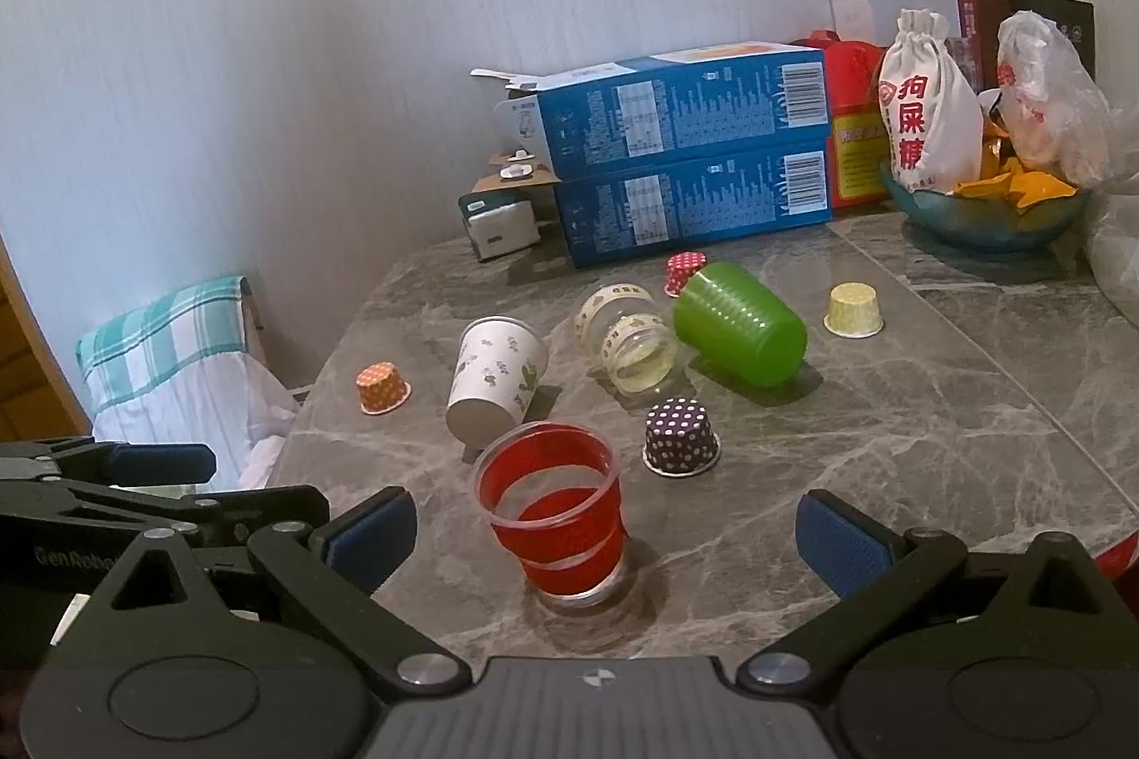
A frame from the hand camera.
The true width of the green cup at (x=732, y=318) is 6.4 cm.
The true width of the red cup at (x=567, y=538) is 6.4 cm.
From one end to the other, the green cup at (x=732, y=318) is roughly 9.9 cm.
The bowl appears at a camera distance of 46.4 cm.
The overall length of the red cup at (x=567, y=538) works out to 9.0 cm.
